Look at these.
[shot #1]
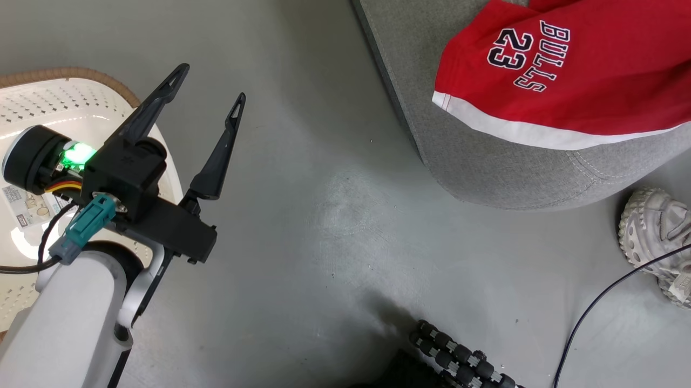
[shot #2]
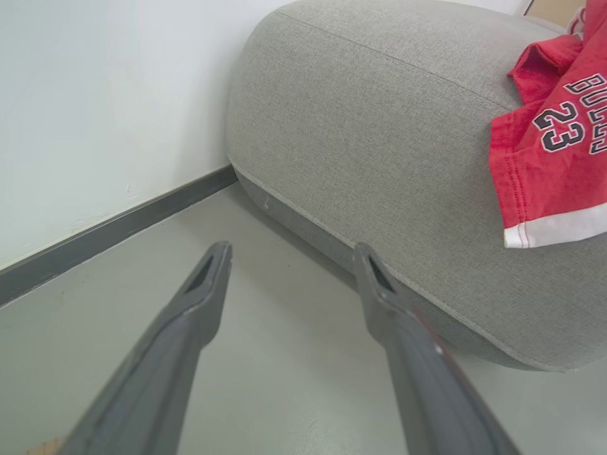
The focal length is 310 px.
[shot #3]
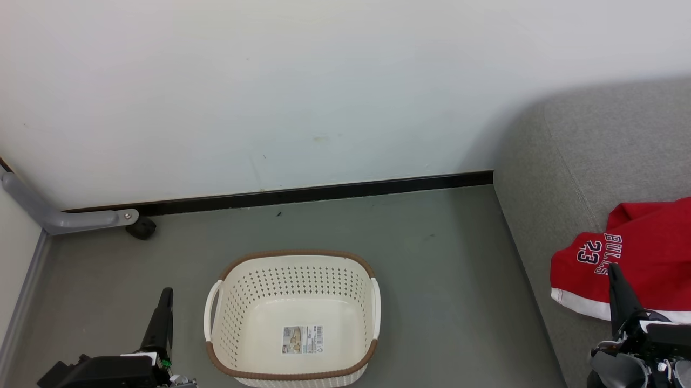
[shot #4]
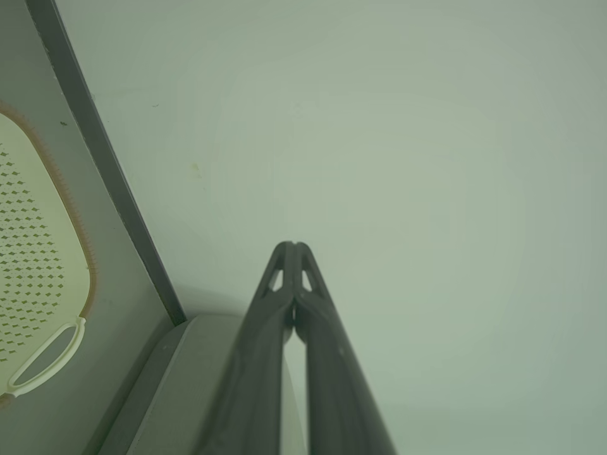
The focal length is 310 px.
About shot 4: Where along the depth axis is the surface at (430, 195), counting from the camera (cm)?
approx. 60.1 cm
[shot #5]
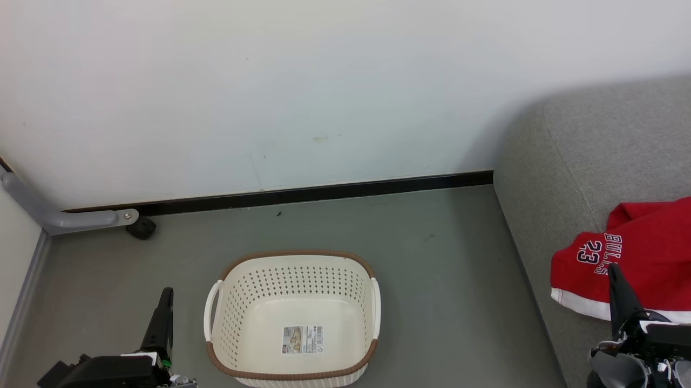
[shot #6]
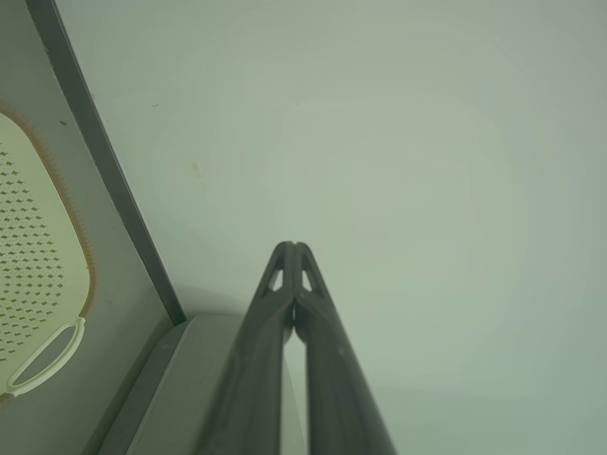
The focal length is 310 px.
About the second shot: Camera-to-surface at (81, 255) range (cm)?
approx. 42.5 cm
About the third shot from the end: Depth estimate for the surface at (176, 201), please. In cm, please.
approx. 64.9 cm
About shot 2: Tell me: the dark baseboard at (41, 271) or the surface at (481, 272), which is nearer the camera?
the surface at (481, 272)
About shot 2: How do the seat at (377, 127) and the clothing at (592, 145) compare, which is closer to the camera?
the clothing
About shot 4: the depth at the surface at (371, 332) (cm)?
approx. 77.8 cm
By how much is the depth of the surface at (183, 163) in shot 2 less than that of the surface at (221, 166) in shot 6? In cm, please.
10.8 cm
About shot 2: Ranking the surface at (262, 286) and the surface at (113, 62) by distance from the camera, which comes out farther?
the surface at (262, 286)
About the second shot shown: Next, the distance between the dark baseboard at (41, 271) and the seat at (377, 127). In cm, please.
approx. 46.0 cm
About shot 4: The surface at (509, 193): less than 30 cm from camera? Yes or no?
no
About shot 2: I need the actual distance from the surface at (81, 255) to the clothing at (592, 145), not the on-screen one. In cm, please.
approx. 58.5 cm
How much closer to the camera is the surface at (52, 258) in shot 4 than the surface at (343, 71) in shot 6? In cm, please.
10.8 cm
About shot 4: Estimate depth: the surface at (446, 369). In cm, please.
approx. 78.1 cm
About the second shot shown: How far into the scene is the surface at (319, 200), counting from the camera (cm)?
approx. 40.2 cm
